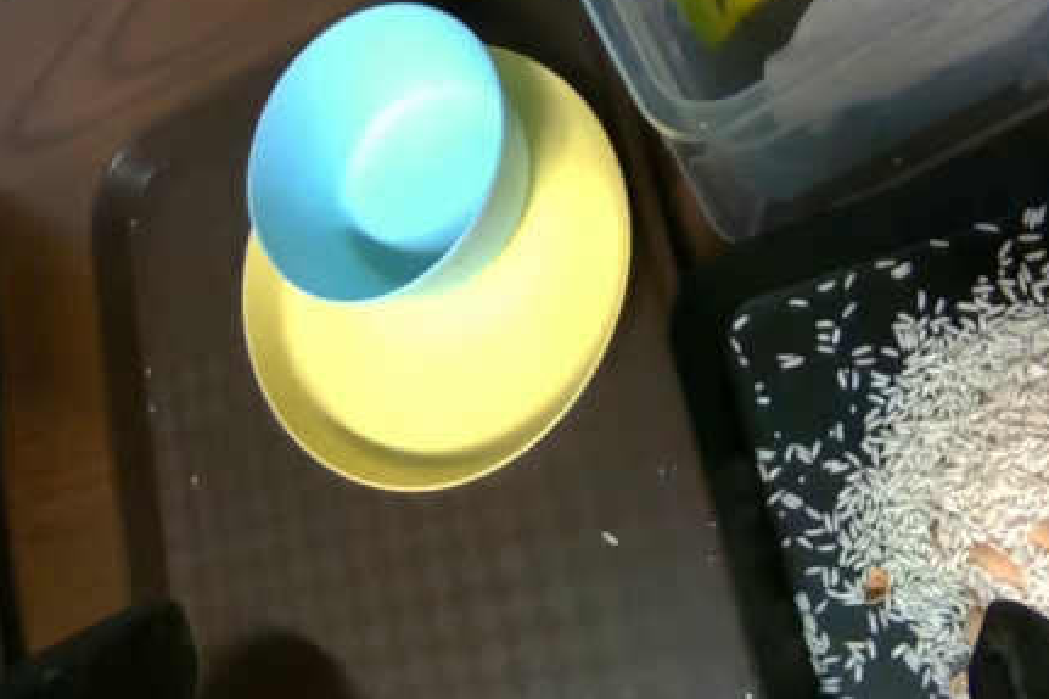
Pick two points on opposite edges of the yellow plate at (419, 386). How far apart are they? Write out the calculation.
Physical span: about 18.1 cm
Opposite edges: (282, 424), (617, 165)
Span in pixels = sqrt((617 - 282)^2 + (424 - 165)^2) = 423 px
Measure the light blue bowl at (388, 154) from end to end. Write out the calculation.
Physical span: about 11.2 cm
Opposite edges: (388, 6), (388, 295)
Span in pixels = 295 - 6 = 289 px
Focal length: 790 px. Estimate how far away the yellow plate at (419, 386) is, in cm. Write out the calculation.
Distance = focal length * physical span / span in pixels = 790 * 18.1 / 423 = 33.8 cm
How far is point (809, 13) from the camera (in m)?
0.263
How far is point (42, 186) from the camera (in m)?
0.458
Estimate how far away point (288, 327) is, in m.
0.362
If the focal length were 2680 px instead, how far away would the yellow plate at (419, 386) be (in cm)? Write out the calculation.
Distance = focal length * physical span / span in pixels = 2680 * 18.1 / 423 = 114.7 cm
